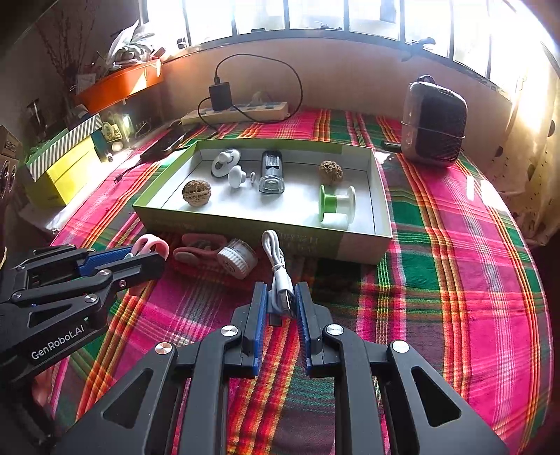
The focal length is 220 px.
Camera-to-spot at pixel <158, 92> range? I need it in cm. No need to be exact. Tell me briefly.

46 cm.

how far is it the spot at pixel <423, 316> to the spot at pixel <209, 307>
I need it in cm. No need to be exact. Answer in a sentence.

I'd say 17 cm.

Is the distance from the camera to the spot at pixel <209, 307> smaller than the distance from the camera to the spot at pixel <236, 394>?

No.

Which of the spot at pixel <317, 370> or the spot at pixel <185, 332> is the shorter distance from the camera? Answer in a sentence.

The spot at pixel <317, 370> sits closer.

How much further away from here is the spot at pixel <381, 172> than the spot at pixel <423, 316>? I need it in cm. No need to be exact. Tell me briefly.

Around 13 cm deeper.

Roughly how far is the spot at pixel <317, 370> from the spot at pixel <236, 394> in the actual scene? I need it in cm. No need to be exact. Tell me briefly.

Estimated: 8 cm.

